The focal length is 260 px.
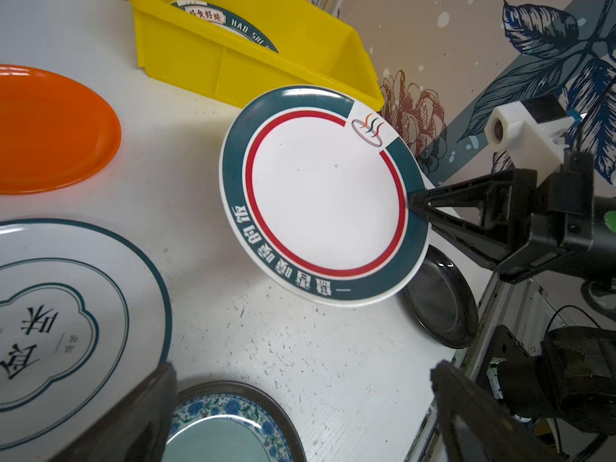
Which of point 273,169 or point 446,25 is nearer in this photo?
point 273,169

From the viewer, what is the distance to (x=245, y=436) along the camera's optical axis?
0.706 ft

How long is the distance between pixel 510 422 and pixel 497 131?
0.835 ft

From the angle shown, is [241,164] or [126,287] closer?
[241,164]

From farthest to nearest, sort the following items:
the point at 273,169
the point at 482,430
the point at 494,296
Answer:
the point at 494,296, the point at 273,169, the point at 482,430

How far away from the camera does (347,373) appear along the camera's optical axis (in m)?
0.283

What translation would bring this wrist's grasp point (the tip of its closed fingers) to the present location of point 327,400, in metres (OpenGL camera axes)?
(0.020, -0.109, -0.164)

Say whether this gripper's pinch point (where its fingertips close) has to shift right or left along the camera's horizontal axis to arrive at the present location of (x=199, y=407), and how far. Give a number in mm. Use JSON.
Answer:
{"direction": "left", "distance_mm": 85}

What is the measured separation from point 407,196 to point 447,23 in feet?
1.557

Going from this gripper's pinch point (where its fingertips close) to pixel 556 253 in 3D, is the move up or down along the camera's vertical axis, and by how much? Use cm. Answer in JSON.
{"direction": "up", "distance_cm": 3.5}

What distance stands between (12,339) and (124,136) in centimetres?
21.0

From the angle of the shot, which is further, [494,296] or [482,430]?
[494,296]

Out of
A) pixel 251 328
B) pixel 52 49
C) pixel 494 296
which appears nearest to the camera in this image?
pixel 251 328

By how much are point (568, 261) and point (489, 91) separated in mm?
460

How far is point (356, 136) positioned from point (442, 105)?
441 millimetres

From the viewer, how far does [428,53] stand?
1.804 feet

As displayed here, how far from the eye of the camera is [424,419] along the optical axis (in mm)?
300

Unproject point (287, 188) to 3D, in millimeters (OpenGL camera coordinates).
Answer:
(-16, 32, -204)

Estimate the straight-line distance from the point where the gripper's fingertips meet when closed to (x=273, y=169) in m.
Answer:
0.144

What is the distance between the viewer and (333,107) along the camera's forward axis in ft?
0.789

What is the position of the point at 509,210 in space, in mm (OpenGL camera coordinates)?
(146, 14, -191)

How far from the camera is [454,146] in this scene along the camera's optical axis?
0.582 metres

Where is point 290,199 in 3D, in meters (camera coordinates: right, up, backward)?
(-0.014, 0.023, -0.203)

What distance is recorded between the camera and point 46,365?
0.180m

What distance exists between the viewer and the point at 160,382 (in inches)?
3.34

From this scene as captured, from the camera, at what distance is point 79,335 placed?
195 millimetres

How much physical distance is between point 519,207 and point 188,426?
0.952ft
